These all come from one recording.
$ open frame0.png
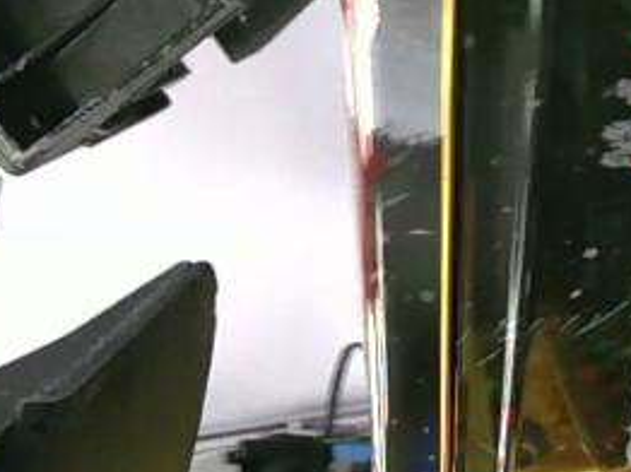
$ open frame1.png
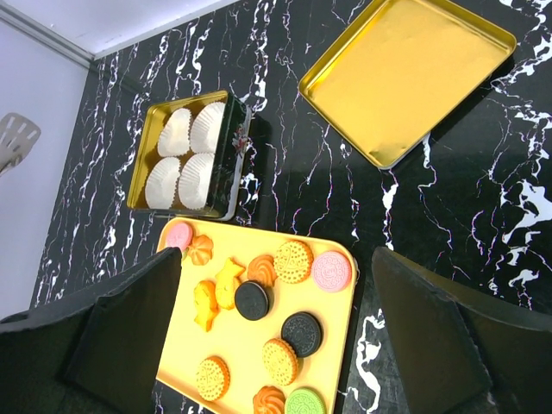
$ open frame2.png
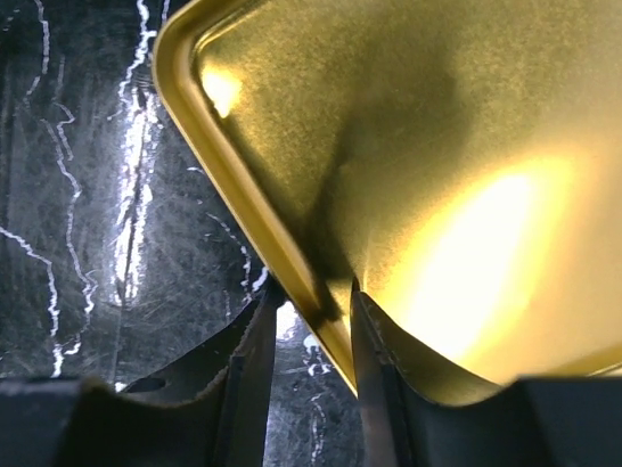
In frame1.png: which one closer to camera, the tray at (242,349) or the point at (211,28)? I'd say the tray at (242,349).
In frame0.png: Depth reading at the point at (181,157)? It's roughly 85.0cm from the lens.
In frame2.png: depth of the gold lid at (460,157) Somewhere near 13.1cm.
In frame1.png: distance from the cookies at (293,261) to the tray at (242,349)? They're about 12.6cm apart.
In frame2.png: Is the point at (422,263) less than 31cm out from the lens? Yes.
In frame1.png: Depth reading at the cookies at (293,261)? Close to 38.1cm.
